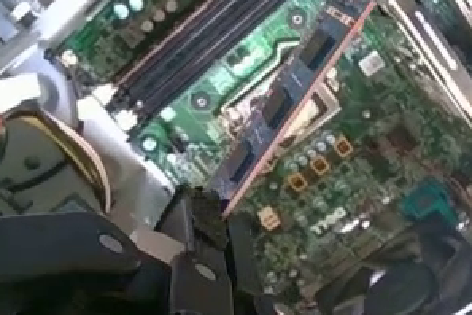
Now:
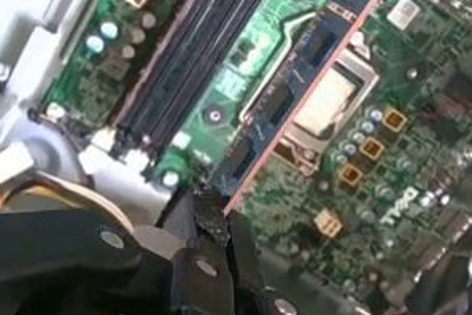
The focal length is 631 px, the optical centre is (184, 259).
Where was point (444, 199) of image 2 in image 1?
[365, 224]
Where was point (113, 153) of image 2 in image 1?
[108, 108]
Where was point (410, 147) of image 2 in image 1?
[349, 173]
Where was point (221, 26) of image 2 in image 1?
[228, 29]
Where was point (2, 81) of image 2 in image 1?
[33, 18]
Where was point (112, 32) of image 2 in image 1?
[137, 6]
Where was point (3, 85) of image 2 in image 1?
[32, 21]
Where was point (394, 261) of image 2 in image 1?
[314, 265]
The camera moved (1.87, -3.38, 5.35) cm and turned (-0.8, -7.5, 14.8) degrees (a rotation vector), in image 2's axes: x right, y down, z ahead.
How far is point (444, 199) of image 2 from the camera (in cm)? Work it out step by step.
In image 1: (365, 224)
Lens distortion: small
With the camera's turn undone = (365, 224) rotated by (0.8, 7.5, -14.8) degrees = (441, 155)
Disparity in y = 155 - 199 = -44 px
Pixels from centre = 155 - 259 = -104 px
Depth = (focal length × move down - pixels from centre × move ahead) / disparity = (631 × (-3.38) - (-104) × 5.35) / (-44) = (-2132.78 - (-556.4)) / (-44) = -1576.38 / (-44) = 35.8 cm
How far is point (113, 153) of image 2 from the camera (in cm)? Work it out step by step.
In image 1: (108, 108)
Lens distortion: small
With the camera's turn undone = (108, 108) rotated by (0.8, 7.5, -14.8) degrees = (153, 114)
Disparity in x = 153 - 113 = 40 px
Pixels from centre = 153 - 184 = -31 px
Depth = (focal length × move right - pixels from centre × move ahead) / disparity = (631 × 1.87 - (-31) × 5.35) / 40 = (1179.97 - (-165.85)) / 40 = 1345.82 / 40 = 33.6 cm
